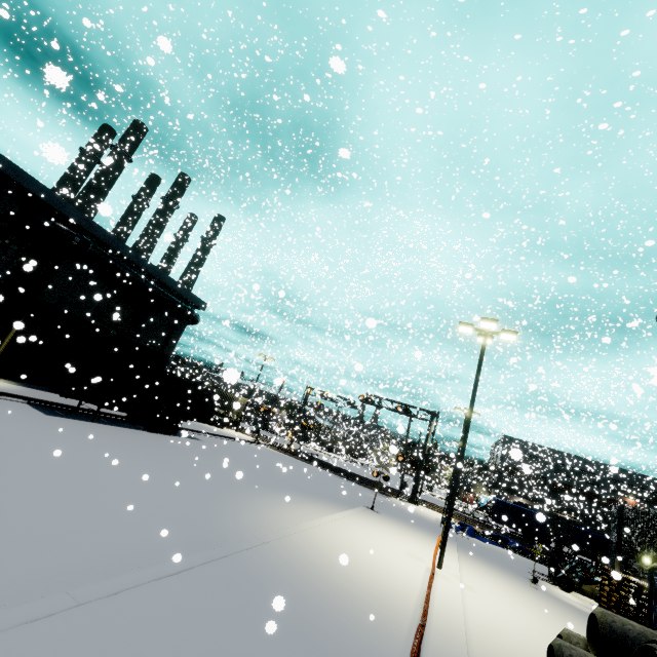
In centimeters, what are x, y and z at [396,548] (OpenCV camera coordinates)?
(267, 863, 1287)

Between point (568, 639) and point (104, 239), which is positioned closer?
point (568, 639)

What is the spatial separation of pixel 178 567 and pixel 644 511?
896 inches

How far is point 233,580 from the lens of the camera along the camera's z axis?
249 inches

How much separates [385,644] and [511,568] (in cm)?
1672

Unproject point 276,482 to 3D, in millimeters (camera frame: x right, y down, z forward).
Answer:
(-2976, 8870, 18859)

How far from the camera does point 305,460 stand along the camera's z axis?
3672 cm

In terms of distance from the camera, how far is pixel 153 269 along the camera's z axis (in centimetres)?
2538

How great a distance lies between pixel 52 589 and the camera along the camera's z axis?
4828 millimetres

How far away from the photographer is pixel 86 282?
73.5 feet

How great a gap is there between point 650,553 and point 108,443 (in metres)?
25.9

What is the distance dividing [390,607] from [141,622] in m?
5.63

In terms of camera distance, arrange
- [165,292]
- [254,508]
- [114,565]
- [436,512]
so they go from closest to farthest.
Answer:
1. [114,565]
2. [254,508]
3. [165,292]
4. [436,512]

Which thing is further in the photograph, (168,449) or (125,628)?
(168,449)

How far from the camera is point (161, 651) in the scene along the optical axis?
407 centimetres

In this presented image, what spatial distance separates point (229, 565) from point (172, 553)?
129 cm

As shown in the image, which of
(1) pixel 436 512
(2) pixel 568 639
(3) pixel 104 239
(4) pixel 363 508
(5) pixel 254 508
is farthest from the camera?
(1) pixel 436 512

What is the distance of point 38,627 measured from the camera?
149 inches

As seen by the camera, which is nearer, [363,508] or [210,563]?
[210,563]

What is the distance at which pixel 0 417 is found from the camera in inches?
489

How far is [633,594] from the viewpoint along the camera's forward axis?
13.5 metres

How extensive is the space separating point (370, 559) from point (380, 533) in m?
4.52

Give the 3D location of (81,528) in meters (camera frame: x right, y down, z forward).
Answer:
(-5.09, 4.12, 6.78)
